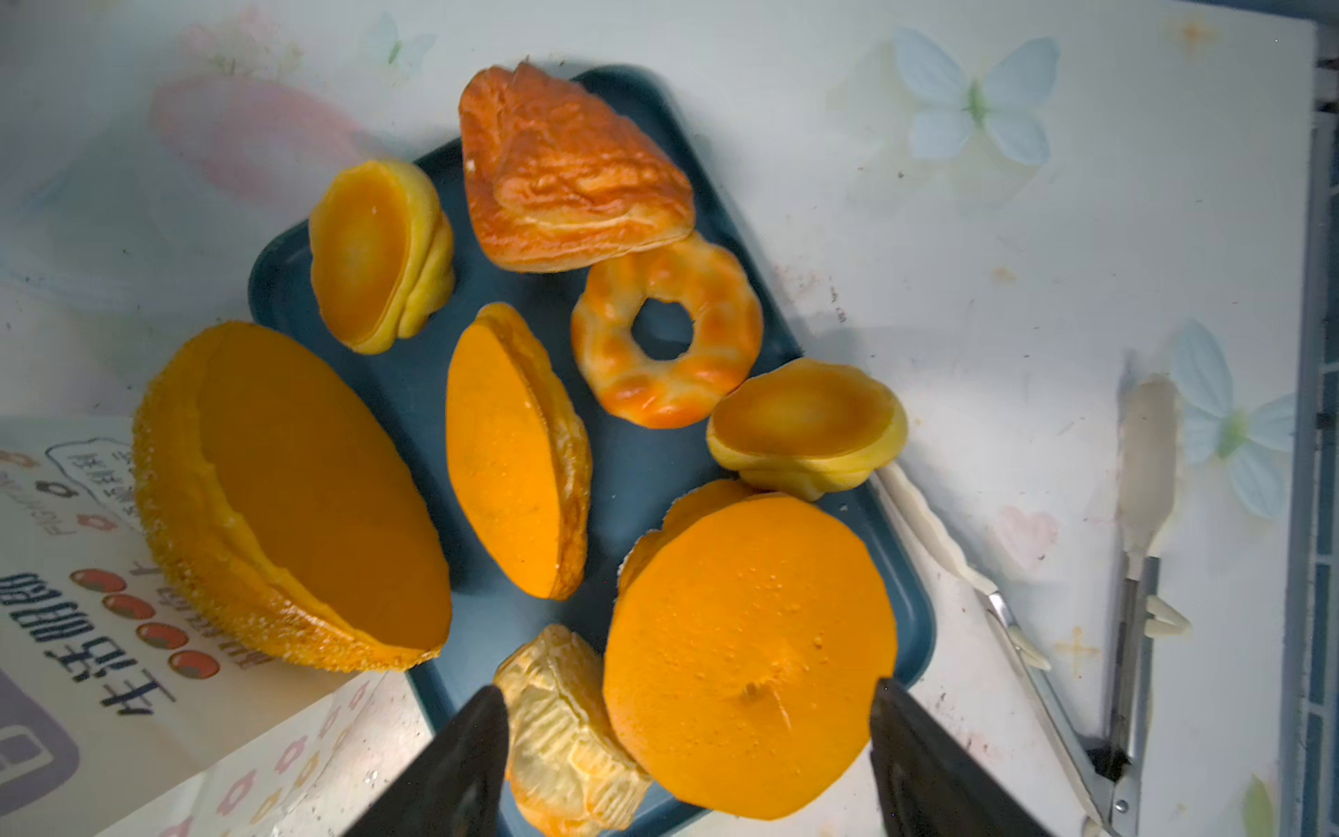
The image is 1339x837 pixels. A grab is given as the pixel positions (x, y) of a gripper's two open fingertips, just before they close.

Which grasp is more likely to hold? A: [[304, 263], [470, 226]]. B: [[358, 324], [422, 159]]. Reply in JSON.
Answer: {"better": "A", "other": "slips"}

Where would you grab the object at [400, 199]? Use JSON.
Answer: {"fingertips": [[309, 262], [470, 263]]}

